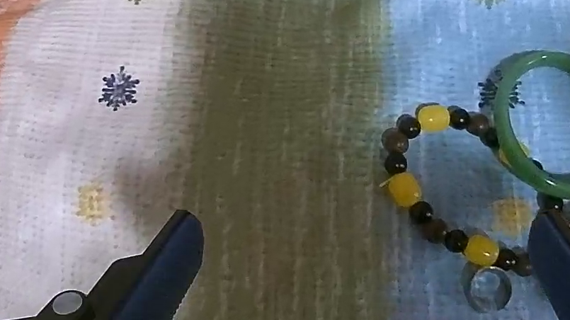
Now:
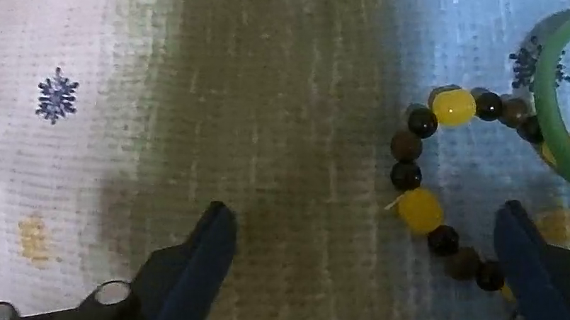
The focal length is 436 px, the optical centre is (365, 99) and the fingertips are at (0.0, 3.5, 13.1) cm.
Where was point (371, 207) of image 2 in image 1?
[368, 185]
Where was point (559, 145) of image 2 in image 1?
[511, 151]
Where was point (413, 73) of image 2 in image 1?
[405, 92]
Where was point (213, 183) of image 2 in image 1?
[252, 159]
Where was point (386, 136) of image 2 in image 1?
[382, 135]
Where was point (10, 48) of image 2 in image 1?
[76, 46]
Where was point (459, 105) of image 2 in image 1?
[437, 116]
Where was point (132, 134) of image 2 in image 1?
[188, 121]
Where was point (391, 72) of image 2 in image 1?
[389, 90]
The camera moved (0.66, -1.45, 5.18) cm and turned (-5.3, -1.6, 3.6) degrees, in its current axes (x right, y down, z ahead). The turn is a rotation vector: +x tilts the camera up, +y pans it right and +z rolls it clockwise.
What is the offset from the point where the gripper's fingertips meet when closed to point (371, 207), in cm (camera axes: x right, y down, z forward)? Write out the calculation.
Same point in image 1: (368, 185)
Lens distortion: small
Without the rotation = (368, 185) rotated by (5.3, 1.6, -3.6) degrees = (384, 143)
Disparity in y = 143 − 207 = -64 px
Pixels from centre = 143 − 99 = 44 px
Depth = (focal length × move down − pixels from centre × move ahead) / disparity = (436 × (-1.45) − 44 × 5.18) / (-64) = (-632.2 − 227.92) / (-64) = -860.12 / (-64) = 13.4 cm
Right of the camera = (x − centre x) × depth / focal length = (371 − 365) × 13.4 / 436 = 0.2 cm
Down from the camera = (y − centre y) × depth / focal length = (207 − 99) × 13.4 / 436 = 3.3 cm
Offset = (right, down, depth) − fingertips = (0.2, 3.3, 13.4) − (0.0, 3.5, 13.1) = (0.2, -0.2, 0.3) cm
Is that point where the fingertips would close? yes
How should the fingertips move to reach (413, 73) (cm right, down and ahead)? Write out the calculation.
Same point in image 1: (405, 92)
Lens distortion: small
Without the rotation = (405, 92) rotated by (5.3, 1.6, -3.6) degrees = (416, 49)
Disparity in y = 49 − 73 = -24 px
Pixels from centre = 49 − 99 = -50 px
Depth = (focal length × move down − pixels from centre × move ahead) / disparity = (436 × (-1.45) − (-50) × 5.18) / (-24) = (-632.2 − (-259)) / (-24) = -373.2 / (-24) = 15.5 cm
Right of the camera = (x − centre x) × depth / focal length = (413 − 365) × 15.5 / 436 = 1.7 cm
Down from the camera = (y − centre y) × depth / focal length = (73 − 99) × 15.5 / 436 = -0.9 cm
Offset = (right, down, depth) − fingertips = (1.7, -0.9, 15.5) − (0.0, 3.5, 13.1) = (1.7, -4.4, 2.4) cm
Is that point where the fingertips would close? no
